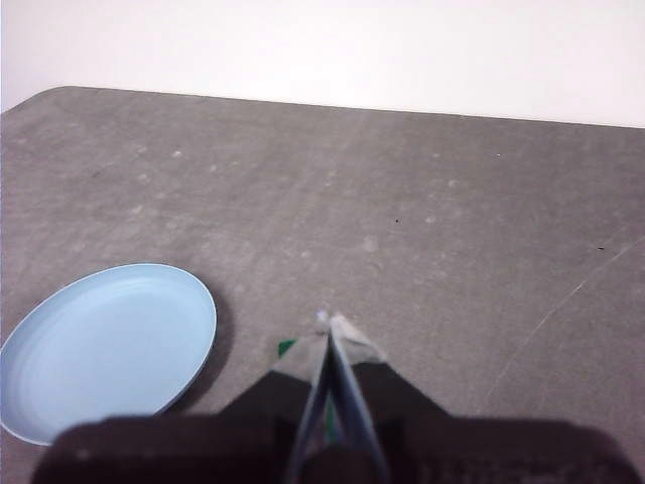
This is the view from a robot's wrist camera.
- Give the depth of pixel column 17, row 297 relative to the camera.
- Around 0.509 m
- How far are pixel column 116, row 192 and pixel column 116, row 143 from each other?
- Around 0.150 m
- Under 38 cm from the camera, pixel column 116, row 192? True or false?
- False
